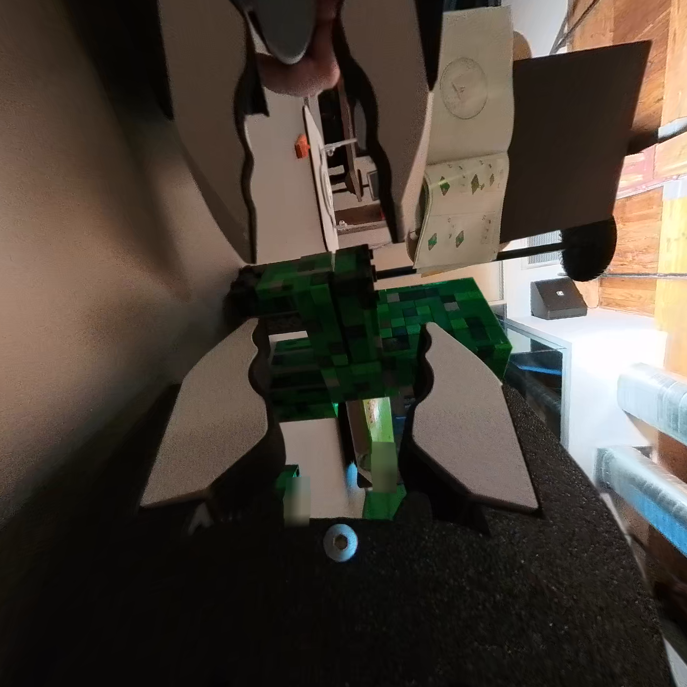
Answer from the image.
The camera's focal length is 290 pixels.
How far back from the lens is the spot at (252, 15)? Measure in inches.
4.9 in
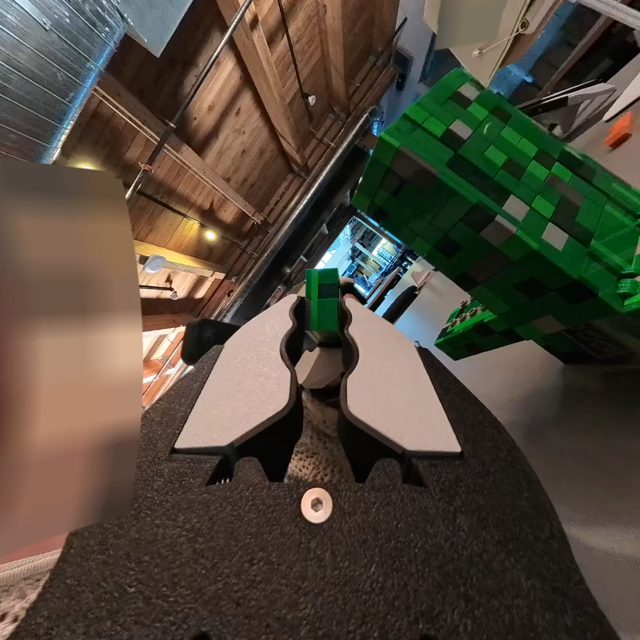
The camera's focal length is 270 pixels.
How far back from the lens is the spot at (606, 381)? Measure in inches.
5.0 in
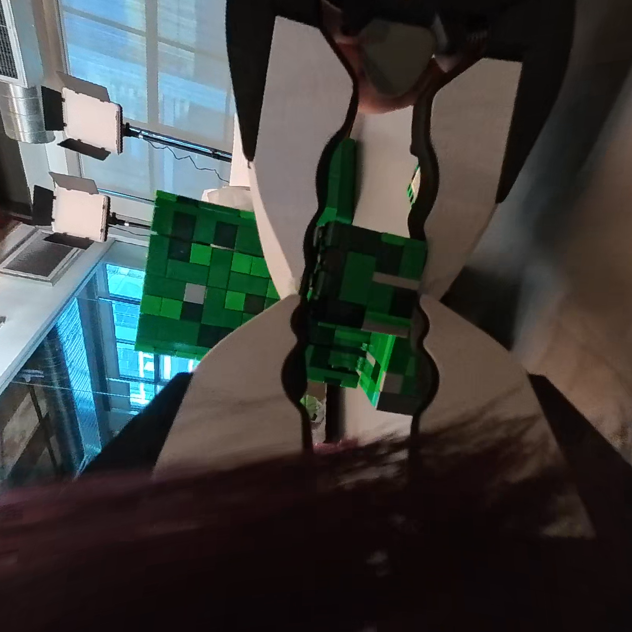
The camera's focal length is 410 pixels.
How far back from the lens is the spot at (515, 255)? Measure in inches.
6.5 in
